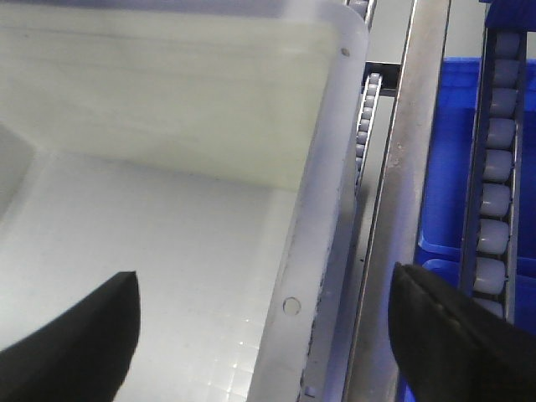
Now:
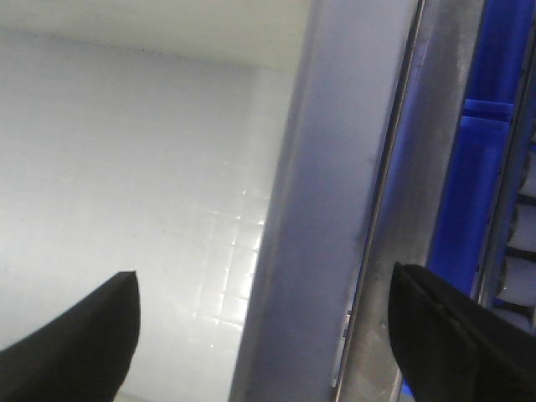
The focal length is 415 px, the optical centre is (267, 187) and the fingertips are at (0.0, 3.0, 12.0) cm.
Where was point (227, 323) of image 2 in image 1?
[236, 396]
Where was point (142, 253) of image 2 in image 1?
[169, 328]
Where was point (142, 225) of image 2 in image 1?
[172, 304]
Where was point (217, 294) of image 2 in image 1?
[229, 370]
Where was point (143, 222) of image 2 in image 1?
[173, 302]
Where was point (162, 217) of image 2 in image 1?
[189, 298]
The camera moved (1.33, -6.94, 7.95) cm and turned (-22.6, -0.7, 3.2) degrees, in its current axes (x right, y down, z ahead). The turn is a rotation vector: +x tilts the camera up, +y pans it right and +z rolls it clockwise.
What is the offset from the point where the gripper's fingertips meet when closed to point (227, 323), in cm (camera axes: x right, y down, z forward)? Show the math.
Same point in image 1: (236, 396)
Lens distortion: small
Corrected for the turn = (236, 396) rotated by (22.6, 0.7, -3.2) degrees = (250, 218)
Shift in y = 218 - 323 = -105 px
Pixels from centre = 218 - 187 = 31 px
Depth = (focal length · move down - pixels from centre · move ahead) / shift = (415 · (-6.94) - 31 · 7.95) / (-105) = (-2880.1 - 246.45) / (-105) = -3126.55 / (-105) = 29.8 cm
Right of the camera = (x - centre x) · depth / focal length = (227 - 267) · 29.8 / 415 = -2.9 cm
Down from the camera = (y - centre y) · depth / focal length = (323 - 187) · 29.8 / 415 = 9.8 cm
From the fingertips = (right, down, depth) - fingertips = (-2.9, 9.8, 29.8) - (0.0, 3.0, 12.0) = (-2.9, 6.8, 17.8) cm
Would closing now pinch that exact spot? no
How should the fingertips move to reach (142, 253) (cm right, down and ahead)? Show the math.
Same point in image 1: (169, 328)
Lens distortion: small
Corrected for the turn = (169, 328) rotated by (22.6, 0.7, -3.2) degrees = (183, 164)
Shift in y = 164 - 253 = -89 px
Pixels from centre = 164 - 187 = -23 px
Depth = (focal length · move down - pixels from centre · move ahead) / shift = (415 · (-6.94) - (-23) · 7.95) / (-89) = (-2880.1 - (-182.85)) / (-89) = -2697.25 / (-89) = 30.3 cm
Right of the camera = (x - centre x) · depth / focal length = (142 - 267) · 30.3 / 415 = -9.1 cm
Down from the camera = (y - centre y) · depth / focal length = (253 - 187) · 30.3 / 415 = 4.8 cm
From the fingertips = (right, down, depth) - fingertips = (-9.1, 4.8, 30.3) - (0.0, 3.0, 12.0) = (-9.1, 1.8, 18.3) cm
Would closing now pinch that exact spot? no
